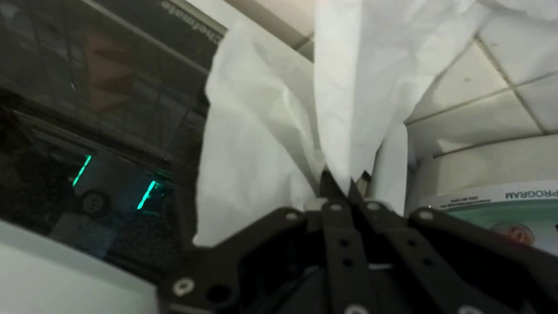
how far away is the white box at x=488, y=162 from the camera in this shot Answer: It's roughly 0.241 meters from the lens.
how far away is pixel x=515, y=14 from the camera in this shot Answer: It's roughly 0.171 meters from the lens.
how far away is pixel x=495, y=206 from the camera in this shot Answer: It's roughly 0.208 meters from the lens.
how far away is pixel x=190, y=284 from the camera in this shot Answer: It's roughly 0.086 meters from the lens.
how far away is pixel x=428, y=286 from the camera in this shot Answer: It's roughly 0.078 meters from the lens.
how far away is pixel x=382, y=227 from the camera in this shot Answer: It's roughly 0.109 meters from the lens.
